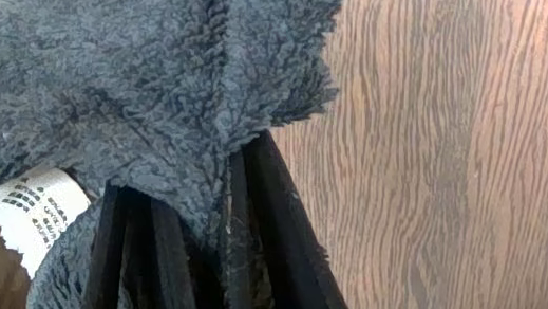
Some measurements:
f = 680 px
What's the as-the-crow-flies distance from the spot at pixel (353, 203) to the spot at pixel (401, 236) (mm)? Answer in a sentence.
The segment joining the spot at pixel (353, 203) and the spot at pixel (401, 236) has a length of 44 mm.
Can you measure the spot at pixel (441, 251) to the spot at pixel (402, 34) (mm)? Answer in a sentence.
The direct distance between the spot at pixel (441, 251) and the spot at pixel (402, 34) works out to 161 mm.
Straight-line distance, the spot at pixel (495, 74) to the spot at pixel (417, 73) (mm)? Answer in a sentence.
A straight line from the spot at pixel (495, 74) to the spot at pixel (417, 73) would be 48 mm long.
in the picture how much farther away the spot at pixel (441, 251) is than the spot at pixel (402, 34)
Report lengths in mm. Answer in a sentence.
The offset in depth of the spot at pixel (441, 251) relative to the spot at pixel (402, 34) is 68 mm.
